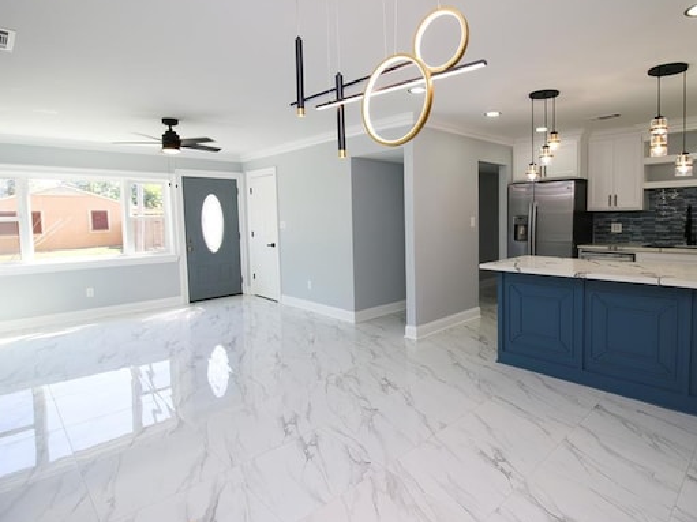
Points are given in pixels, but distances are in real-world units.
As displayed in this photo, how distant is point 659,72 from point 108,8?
12.3 ft

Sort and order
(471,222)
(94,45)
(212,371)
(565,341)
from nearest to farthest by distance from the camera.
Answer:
(94,45) < (565,341) < (212,371) < (471,222)

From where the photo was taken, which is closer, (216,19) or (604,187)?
(216,19)

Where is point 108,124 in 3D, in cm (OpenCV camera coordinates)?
(-268, -154, 485)

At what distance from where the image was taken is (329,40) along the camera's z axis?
2525 millimetres

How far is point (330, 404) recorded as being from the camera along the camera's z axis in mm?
3154

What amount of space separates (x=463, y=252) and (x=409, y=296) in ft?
3.38

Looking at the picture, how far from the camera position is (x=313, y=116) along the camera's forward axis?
176 inches

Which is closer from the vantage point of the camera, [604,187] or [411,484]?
[411,484]

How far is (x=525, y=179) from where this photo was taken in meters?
5.71

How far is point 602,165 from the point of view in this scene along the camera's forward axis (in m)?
5.27

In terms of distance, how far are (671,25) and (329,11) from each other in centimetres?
201

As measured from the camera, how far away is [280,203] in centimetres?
649

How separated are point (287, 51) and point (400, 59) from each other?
143 centimetres

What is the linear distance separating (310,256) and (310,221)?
0.51m

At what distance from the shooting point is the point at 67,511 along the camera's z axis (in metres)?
2.19

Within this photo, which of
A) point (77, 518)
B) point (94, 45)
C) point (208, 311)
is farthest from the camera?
point (208, 311)

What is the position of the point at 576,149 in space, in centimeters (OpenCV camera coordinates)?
(301, -148, 520)

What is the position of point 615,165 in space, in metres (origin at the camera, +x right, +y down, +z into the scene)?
(3.53, -1.26, 5.16)

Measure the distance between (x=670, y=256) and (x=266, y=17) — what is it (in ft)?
16.2

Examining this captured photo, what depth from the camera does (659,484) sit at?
203 cm

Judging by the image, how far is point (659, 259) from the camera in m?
4.64

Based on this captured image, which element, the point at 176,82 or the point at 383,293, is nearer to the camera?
the point at 176,82
